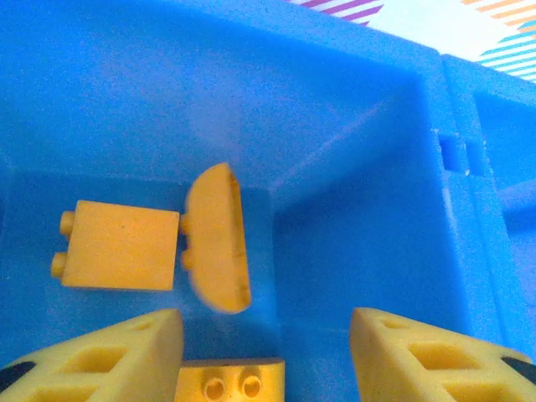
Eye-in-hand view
### Gripper needs to go left or right to reach the blue bin near (327, 112)?
Right.

### Would the gripper still be short of the blue bin near (327, 112) after advancing 10 cm in the direction it points?
No.

### How far must the arm move sideways so the gripper is aligned with the yellow brick near (121, 246)?
Left by 5.3 cm.

### After going 1.8 cm forward, am I still short of the yellow brick near (121, 246)?
Yes.

